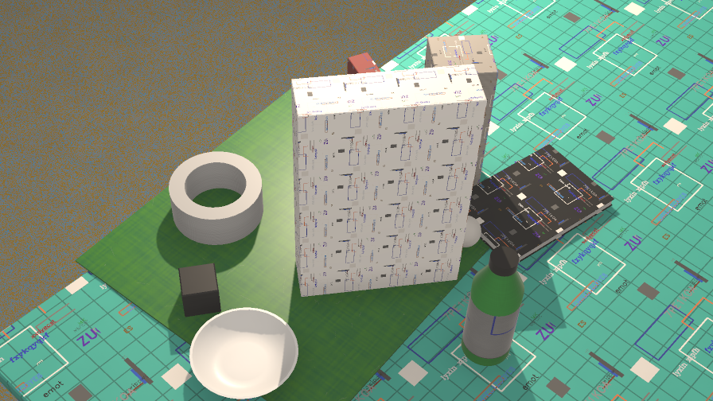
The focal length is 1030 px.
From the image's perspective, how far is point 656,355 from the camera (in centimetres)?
118.1

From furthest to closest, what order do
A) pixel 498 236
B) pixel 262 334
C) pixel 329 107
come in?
pixel 498 236
pixel 262 334
pixel 329 107

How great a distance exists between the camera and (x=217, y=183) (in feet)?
4.341

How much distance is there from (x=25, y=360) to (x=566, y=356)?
612 mm

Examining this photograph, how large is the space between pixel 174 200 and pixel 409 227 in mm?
298

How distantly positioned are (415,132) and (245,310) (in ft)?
0.991

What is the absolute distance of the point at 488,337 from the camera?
1.123m

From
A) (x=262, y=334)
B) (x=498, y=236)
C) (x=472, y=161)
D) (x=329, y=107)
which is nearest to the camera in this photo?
(x=329, y=107)

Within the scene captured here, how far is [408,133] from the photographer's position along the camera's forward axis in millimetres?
1040

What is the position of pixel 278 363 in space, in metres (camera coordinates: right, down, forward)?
(-0.088, 0.182, 1.149)

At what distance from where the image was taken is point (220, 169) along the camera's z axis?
1305 millimetres

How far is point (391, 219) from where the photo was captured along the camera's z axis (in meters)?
1.137

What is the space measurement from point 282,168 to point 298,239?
208 mm

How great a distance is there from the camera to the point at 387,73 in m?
1.045

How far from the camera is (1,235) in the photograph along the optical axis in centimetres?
206.8

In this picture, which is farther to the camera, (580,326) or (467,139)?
(580,326)

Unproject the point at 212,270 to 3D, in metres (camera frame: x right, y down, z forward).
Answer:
(-0.166, 0.080, 1.188)

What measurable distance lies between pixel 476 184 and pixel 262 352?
1.216ft

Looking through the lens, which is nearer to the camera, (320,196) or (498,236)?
(320,196)

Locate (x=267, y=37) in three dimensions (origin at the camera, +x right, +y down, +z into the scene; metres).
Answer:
(-0.216, -0.397, 2.505)

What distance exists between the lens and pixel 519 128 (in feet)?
4.674

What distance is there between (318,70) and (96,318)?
52.45 inches

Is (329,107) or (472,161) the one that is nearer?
(329,107)
